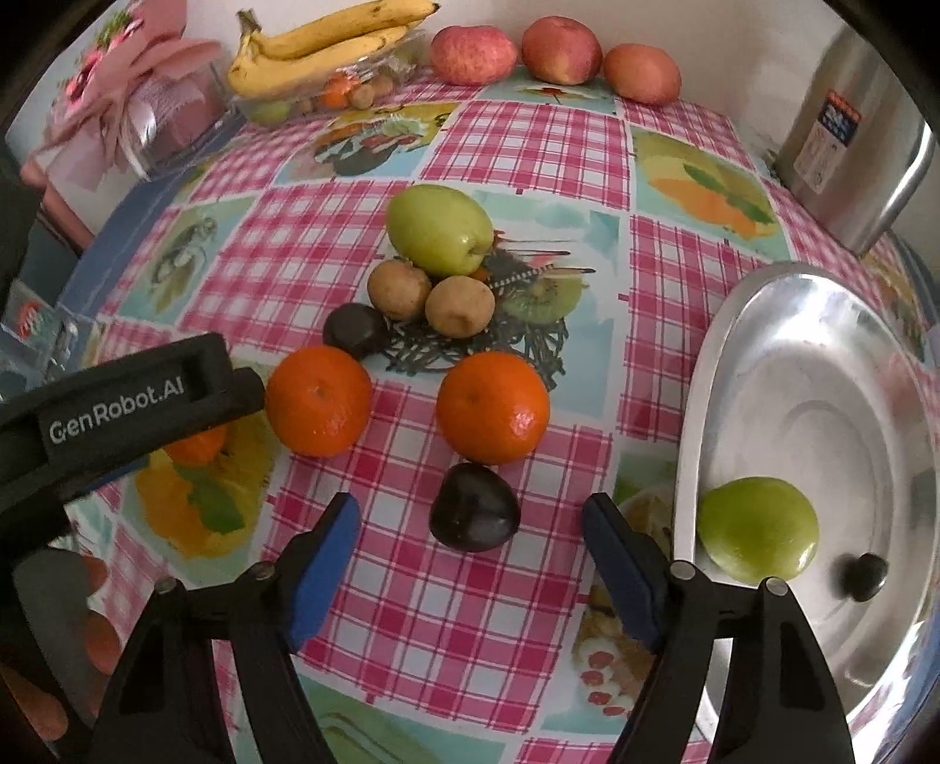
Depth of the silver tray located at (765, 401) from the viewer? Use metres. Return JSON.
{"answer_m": 0.123}
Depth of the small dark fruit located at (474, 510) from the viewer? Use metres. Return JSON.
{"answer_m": 0.104}
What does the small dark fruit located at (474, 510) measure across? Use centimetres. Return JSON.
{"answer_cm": 2.7}
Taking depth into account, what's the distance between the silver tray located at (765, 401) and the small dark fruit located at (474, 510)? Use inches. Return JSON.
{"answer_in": 5.4}
